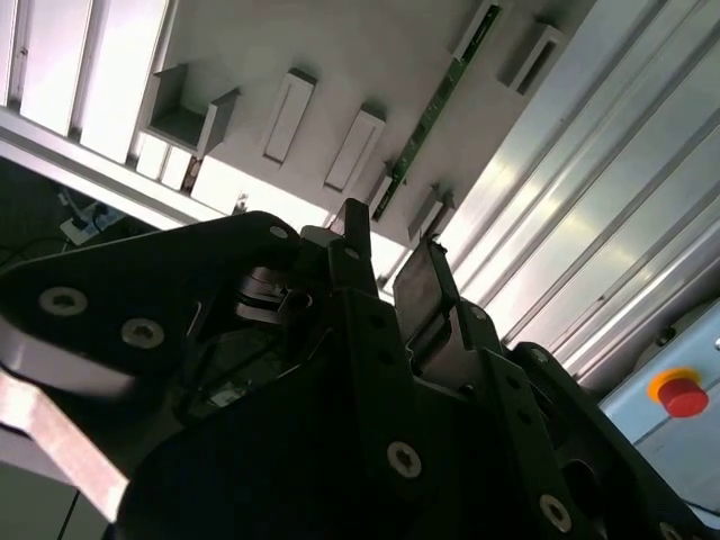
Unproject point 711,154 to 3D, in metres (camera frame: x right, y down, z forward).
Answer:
(0.229, -0.073, 0.285)

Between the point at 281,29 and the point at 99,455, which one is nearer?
the point at 99,455

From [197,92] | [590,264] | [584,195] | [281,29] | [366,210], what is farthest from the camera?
[590,264]

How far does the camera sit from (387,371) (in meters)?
0.078

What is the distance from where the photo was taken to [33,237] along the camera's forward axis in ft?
4.253

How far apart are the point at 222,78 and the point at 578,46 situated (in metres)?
0.212

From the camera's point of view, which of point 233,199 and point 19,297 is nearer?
point 19,297

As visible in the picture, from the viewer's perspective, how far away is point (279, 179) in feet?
0.983

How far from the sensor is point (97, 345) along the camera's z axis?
63mm

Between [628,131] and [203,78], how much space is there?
0.268m

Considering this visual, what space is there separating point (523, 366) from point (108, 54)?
29.6cm

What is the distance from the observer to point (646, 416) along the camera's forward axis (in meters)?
0.354

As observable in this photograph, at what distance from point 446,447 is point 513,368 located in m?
0.029

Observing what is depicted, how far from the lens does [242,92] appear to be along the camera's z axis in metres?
0.273

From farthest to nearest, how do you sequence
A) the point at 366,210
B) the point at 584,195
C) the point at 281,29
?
1. the point at 584,195
2. the point at 281,29
3. the point at 366,210

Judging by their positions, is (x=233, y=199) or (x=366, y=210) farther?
(x=233, y=199)

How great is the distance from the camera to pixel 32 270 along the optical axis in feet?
0.223

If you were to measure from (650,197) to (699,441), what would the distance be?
22.6cm

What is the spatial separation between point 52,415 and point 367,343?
0.049m

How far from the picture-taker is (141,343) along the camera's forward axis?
0.217 ft

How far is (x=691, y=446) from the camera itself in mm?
377

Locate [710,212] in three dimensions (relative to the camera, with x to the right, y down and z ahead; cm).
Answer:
(24.3, -3.8, 30.4)

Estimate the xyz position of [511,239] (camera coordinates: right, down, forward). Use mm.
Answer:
(112, -21, 325)
